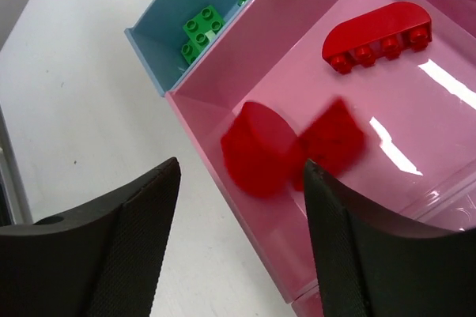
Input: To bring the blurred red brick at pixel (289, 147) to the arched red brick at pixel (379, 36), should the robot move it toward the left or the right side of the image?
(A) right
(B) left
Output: A
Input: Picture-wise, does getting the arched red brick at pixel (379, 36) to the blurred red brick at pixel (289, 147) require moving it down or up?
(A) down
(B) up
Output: A
